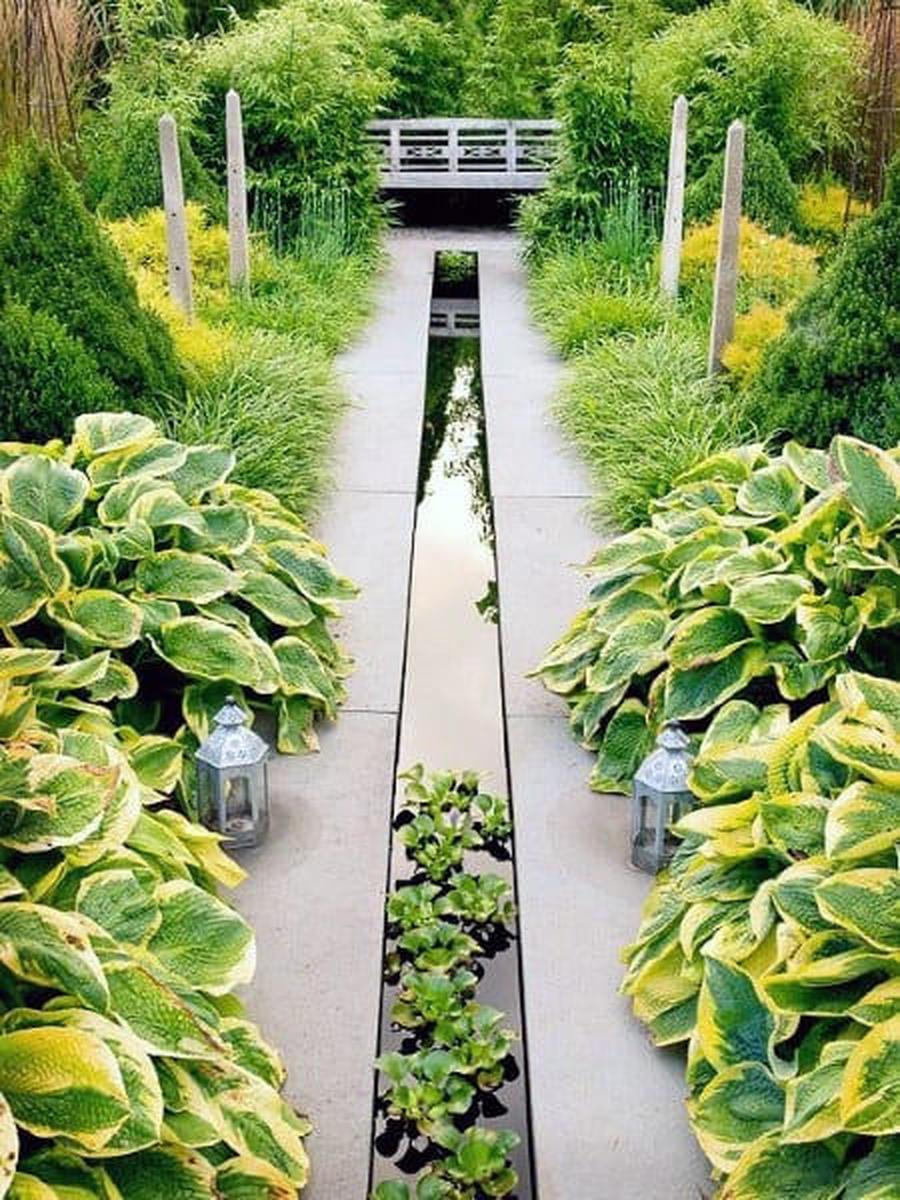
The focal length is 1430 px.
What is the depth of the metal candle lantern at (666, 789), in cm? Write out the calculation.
Edges: (666, 724), (661, 870)
Real size ≈ 30.0 cm
Apparent size = √((666 − 661)² + (870 − 724)²) = 146 px
Depth = focal length × real size ÷ apparent size = 1430 × 30.0 ÷ 146 = 293.8 cm
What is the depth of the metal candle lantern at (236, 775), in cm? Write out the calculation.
Edges: (232, 700), (232, 848)
Real size ≈ 31.8 cm
Apparent size = 848 − 700 = 148 px
Depth = focal length × real size ÷ apparent size = 1430 × 31.8 ÷ 148 = 307.3 cm
